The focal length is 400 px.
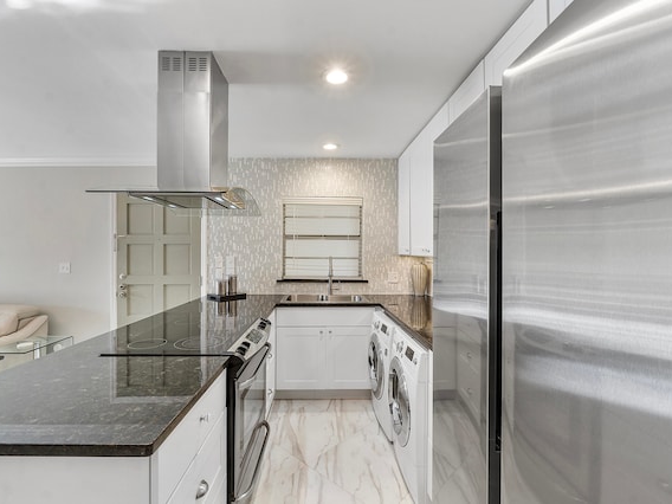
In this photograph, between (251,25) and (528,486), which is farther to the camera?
(251,25)

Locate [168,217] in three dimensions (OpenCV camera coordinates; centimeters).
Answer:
(-185, -38, 436)

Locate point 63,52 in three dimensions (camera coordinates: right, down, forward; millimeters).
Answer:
(-1373, -1003, 1973)

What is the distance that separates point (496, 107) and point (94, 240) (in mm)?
4438

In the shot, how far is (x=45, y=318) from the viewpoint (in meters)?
4.09

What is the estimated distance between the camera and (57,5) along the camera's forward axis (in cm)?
159

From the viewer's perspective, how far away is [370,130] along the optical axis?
3243mm

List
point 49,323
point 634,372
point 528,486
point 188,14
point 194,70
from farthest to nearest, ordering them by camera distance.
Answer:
point 49,323 > point 194,70 > point 188,14 > point 528,486 > point 634,372

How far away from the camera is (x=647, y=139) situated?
505 millimetres

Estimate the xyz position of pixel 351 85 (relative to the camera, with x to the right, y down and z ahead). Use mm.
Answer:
(94, -988, 2368)

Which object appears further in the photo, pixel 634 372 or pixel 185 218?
pixel 185 218

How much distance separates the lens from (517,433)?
854 mm

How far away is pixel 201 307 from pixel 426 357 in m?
2.02

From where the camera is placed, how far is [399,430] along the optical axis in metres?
2.28

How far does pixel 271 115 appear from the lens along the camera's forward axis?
2880 millimetres

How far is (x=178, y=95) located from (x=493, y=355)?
1897mm

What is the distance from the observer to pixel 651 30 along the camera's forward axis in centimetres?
50

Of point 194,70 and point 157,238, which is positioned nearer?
point 194,70

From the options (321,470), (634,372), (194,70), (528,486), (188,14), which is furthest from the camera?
(321,470)

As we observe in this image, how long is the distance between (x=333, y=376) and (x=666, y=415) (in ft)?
10.5

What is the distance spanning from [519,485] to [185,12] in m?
1.97

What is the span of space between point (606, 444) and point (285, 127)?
2975mm

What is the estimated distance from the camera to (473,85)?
212 centimetres
